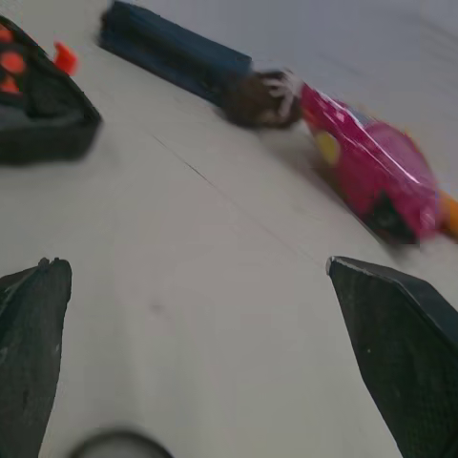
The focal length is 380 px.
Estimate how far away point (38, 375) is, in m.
0.075
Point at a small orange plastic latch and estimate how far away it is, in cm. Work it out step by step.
Pixel: (66, 61)
Edge pixels: (56, 51), (75, 68)
Size in the image = √((75 - 56)² + (68 - 51)²) = 25 px
Physical size ≈ 2.3 cm
Distance = focal length · physical size / size in the image = 380 · 2.3 / 25 = 35.0 cm
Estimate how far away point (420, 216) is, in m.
0.361
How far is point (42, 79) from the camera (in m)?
0.323
